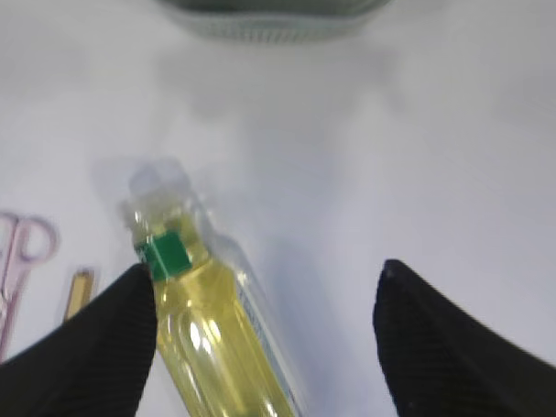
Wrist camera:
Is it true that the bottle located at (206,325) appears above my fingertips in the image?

No.

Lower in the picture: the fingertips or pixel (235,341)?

Pixel (235,341).

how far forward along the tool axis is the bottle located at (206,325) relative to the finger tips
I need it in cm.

11.3 cm.

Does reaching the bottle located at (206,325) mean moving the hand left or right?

Left.

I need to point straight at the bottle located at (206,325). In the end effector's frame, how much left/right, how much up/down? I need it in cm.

3.3 cm left / 12.0 cm down.

